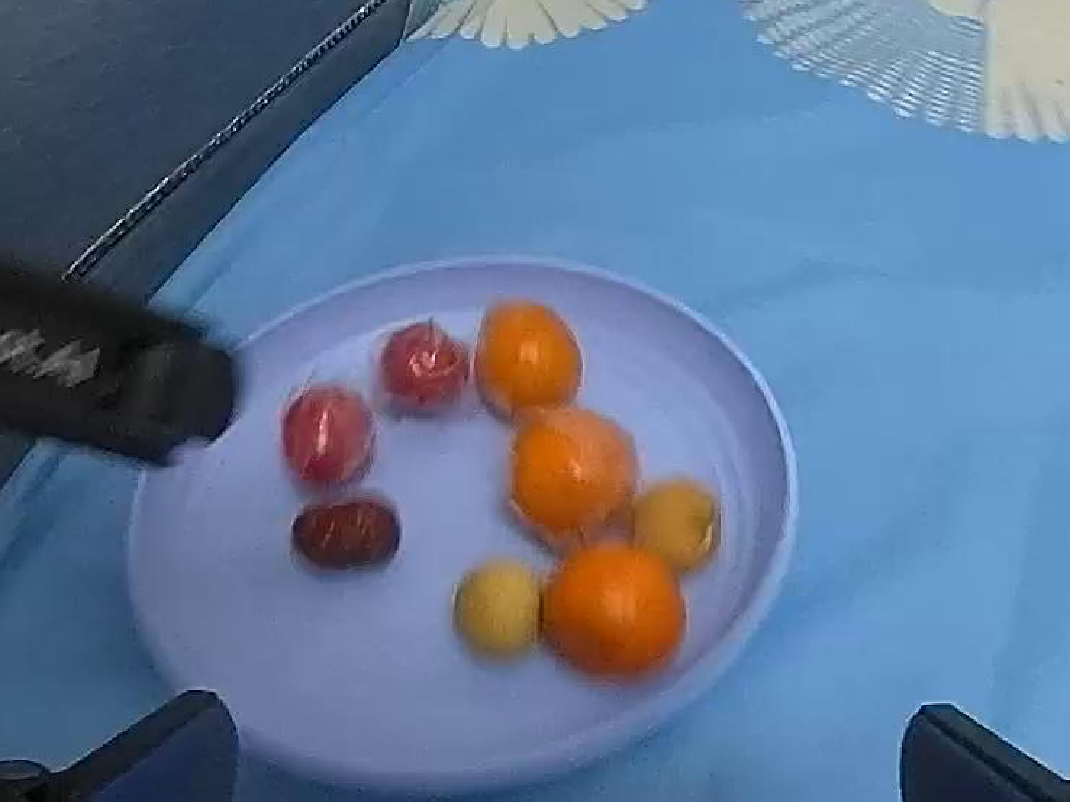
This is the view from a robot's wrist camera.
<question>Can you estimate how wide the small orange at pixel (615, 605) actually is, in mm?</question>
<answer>37</answer>
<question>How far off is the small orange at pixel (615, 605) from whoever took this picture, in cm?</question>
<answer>27.3</answer>
